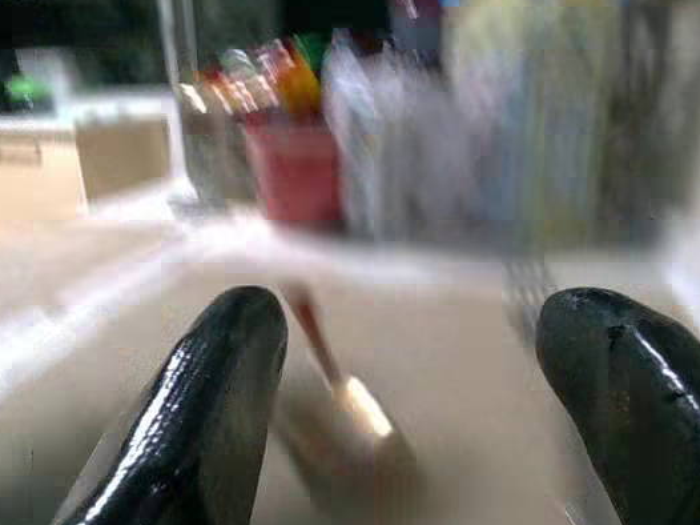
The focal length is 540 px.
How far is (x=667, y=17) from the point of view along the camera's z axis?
44.4 cm

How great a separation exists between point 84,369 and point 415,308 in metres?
0.198

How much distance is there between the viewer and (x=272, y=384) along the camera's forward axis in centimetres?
9.6

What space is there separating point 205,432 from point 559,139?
1.356 ft

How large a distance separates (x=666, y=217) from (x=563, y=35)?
0.177 meters

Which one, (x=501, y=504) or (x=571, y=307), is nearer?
(x=571, y=307)

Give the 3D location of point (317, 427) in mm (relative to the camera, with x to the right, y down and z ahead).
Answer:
(-14, 69, 224)

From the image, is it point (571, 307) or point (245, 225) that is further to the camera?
point (245, 225)

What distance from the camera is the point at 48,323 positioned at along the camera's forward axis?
0.319m

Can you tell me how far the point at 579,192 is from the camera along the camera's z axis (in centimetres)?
43.4

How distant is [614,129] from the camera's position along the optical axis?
0.432 meters

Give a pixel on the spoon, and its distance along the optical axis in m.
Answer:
[334, 397], 0.246 m

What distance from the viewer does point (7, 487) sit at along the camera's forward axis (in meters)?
0.188

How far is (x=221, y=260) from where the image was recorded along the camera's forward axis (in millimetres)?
450

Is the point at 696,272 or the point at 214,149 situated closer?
the point at 696,272

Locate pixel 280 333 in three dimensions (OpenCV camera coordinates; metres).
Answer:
(-0.013, 0.014, 0.102)

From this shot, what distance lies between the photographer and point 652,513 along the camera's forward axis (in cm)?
6.6

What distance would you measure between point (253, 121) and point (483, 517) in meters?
0.479
